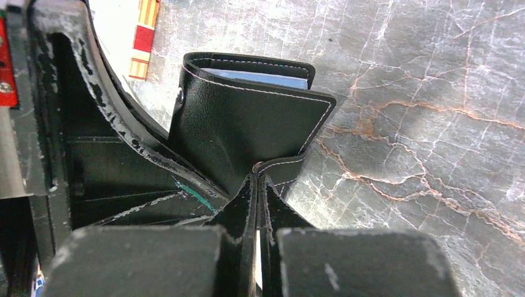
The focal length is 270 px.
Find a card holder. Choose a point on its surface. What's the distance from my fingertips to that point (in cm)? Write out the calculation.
Where the fingertips would meet: pixel (258, 179), depth ≈ 15.0 cm
Card holder: pixel (248, 119), depth ≈ 12.8 cm
Ahead = object depth − fingertip depth = 12.8 − 15.0 = -2.2 cm
Right of the fingertips ≈ -0.4 cm
Down from the fingertips ≈ -3.1 cm
Distance = √(ahead² + right² + down²) = √((-2.2)² + (-0.4)² + (-3.1)²) = 3.8 cm
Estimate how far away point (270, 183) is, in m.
0.129
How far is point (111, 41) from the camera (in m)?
0.375
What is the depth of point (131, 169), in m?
0.112
